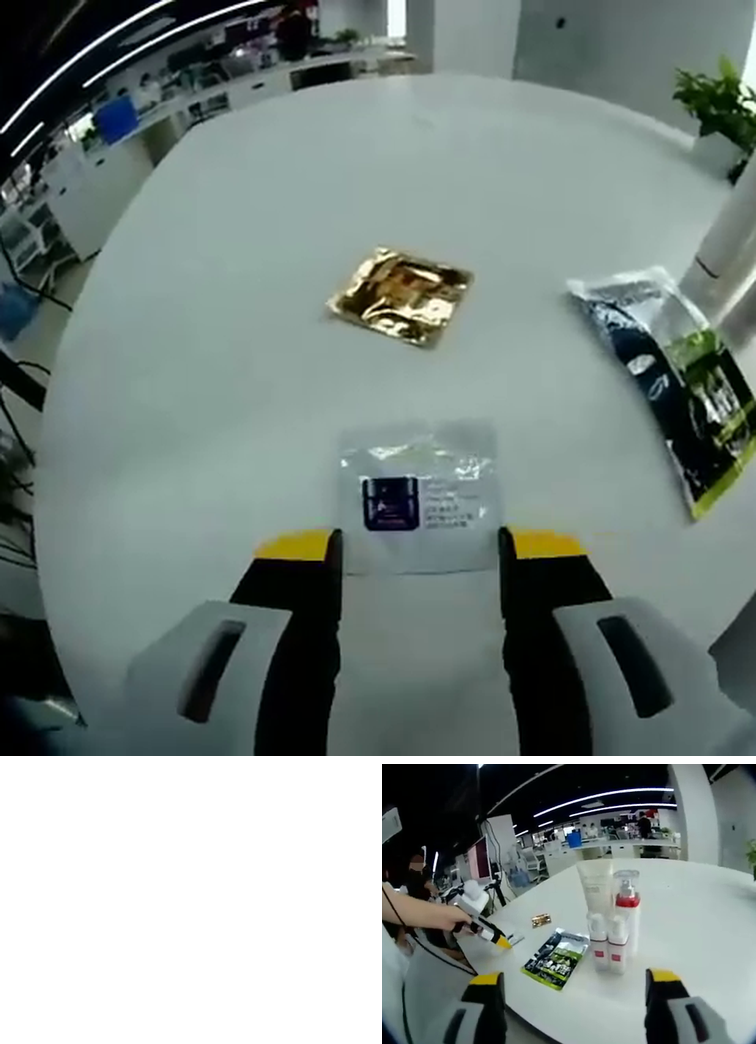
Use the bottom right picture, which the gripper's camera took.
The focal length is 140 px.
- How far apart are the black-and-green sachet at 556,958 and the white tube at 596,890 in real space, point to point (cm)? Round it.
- 17 centimeters
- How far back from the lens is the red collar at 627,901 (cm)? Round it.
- 20 centimeters
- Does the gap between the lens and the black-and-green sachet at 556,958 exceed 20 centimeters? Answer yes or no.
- Yes
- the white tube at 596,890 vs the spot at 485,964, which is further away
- The spot at 485,964
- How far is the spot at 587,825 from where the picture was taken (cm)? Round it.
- 530 centimeters
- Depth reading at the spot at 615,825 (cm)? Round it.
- 435 centimeters
